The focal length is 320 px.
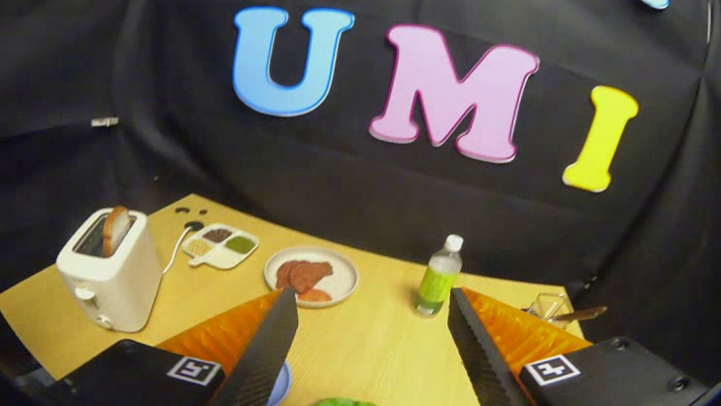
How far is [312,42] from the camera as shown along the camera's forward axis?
0.659m

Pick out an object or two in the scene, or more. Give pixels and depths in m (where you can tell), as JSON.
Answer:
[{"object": "white toaster", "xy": [107, 270]}, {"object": "blue plate", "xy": [279, 386]}, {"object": "small green bottle", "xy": [439, 278], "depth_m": 0.538}]

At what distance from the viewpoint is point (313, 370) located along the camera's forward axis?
441 millimetres

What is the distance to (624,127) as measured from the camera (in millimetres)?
572

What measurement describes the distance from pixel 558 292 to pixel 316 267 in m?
0.589

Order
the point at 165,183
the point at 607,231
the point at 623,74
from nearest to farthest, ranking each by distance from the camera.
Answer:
the point at 623,74, the point at 607,231, the point at 165,183

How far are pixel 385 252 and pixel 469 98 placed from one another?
1.655ft

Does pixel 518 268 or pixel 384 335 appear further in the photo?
pixel 518 268

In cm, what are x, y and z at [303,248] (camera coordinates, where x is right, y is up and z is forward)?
(-13.3, -12.2, 72.6)

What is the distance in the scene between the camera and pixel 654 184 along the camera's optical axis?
60.6 cm

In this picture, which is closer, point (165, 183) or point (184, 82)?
point (184, 82)

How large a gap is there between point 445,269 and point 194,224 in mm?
647

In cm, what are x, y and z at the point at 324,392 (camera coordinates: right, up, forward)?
(-6.0, -33.3, 39.9)

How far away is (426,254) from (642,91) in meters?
0.781

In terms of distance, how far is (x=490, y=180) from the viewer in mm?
713

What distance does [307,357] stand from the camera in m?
0.464

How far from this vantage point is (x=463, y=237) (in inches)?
31.28

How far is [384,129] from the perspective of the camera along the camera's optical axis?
0.718 m
